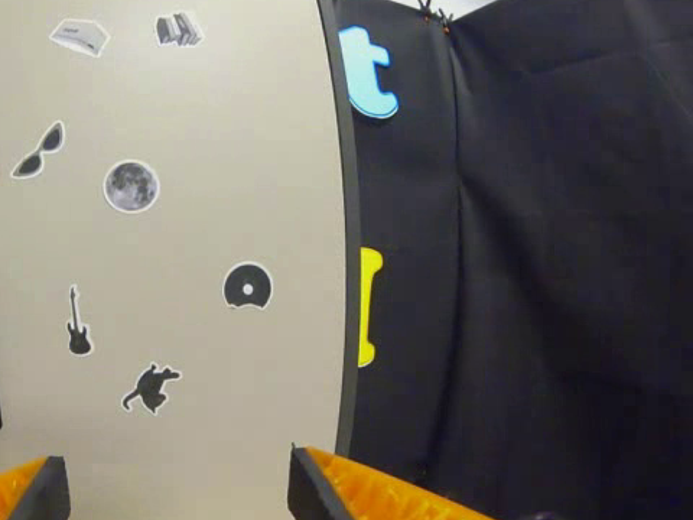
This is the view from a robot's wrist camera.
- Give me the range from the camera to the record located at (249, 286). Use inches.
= 13.6
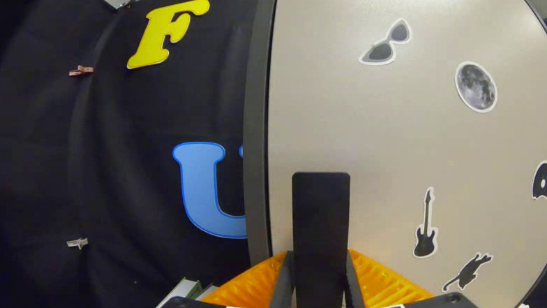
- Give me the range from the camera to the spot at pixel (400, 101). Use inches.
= 5.7
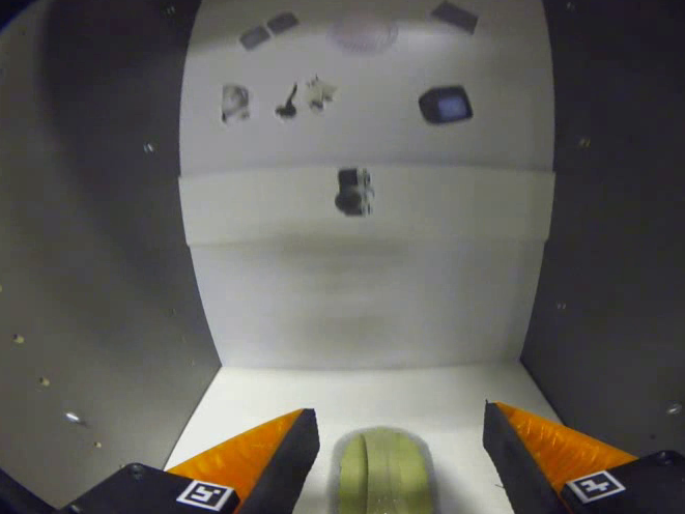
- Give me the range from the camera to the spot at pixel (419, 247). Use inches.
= 11.6
